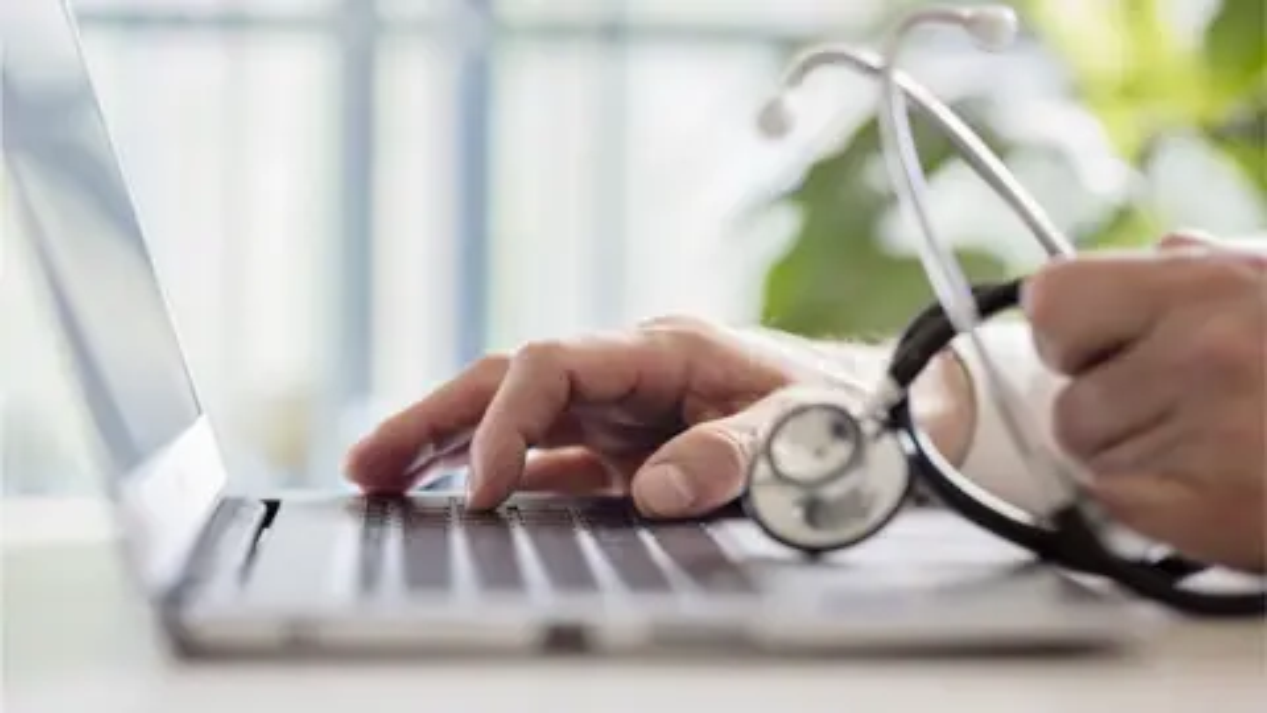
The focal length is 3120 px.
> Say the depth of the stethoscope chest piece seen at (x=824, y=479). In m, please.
0.841 m
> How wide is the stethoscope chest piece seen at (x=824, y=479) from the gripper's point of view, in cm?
4.4 cm
